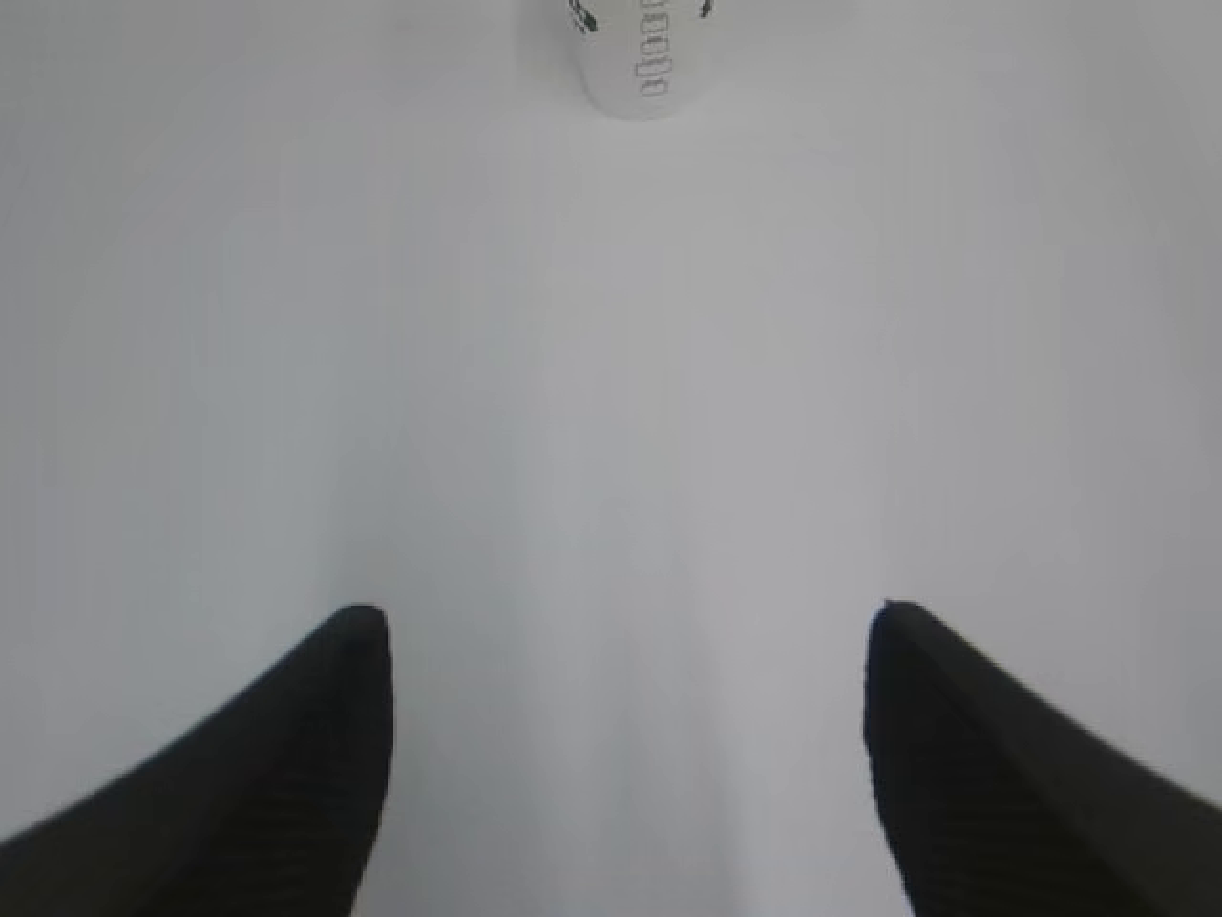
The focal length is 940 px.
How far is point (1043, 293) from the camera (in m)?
0.390
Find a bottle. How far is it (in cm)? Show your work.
Location: (642, 48)
Endpoints: (579, 60), (709, 60)
Apparent size = 709 - 579 = 130 px
True size ≈ 6.0 cm
Distance from the camera = focal length * true size / apparent size = 940 * 6.0 / 130 = 43.4 cm
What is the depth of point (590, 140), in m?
0.446
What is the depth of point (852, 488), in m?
0.354
